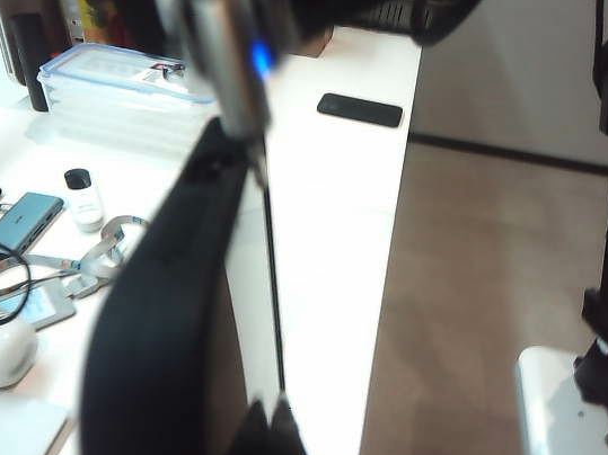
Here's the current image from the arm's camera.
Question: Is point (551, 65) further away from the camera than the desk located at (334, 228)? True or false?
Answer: true

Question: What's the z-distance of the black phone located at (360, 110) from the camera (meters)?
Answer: 1.016 metres

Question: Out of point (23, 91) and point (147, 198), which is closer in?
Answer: point (147, 198)

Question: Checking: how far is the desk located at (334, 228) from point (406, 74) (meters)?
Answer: 0.618 metres

